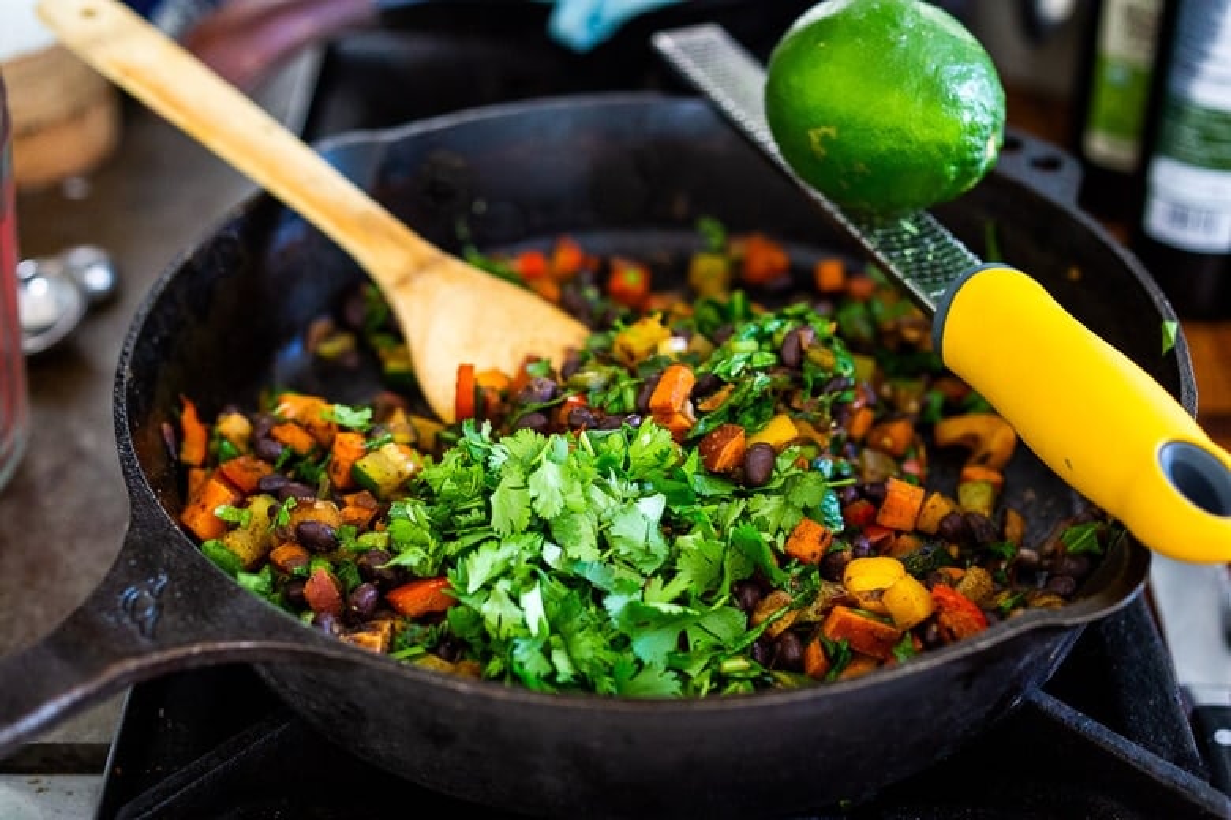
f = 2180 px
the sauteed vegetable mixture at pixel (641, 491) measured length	10.0in
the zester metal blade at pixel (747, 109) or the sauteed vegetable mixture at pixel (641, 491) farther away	the zester metal blade
